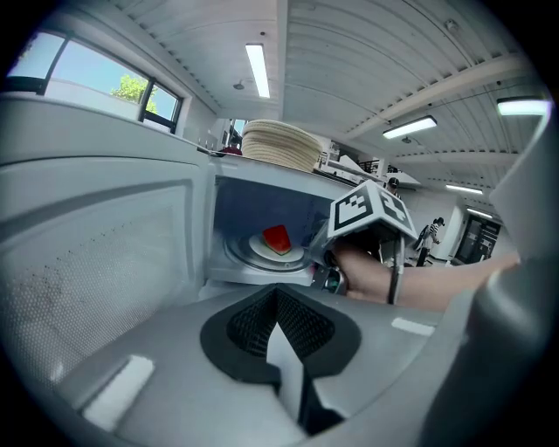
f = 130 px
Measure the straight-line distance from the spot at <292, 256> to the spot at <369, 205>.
The distance is about 24.9 cm.
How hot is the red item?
Can't tell from the photo.
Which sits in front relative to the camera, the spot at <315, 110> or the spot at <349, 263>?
The spot at <349, 263>, I think.
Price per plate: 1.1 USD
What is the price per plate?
Each plate costs 1.1 USD.
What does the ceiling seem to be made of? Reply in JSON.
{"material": "corrugated metal"}
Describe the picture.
A fisheye view from a gripper shows an open microwave with a red wedge inside, a stack of round plates on top, and a person's arm beside a marker cube in a bright room with a metal ceiling.
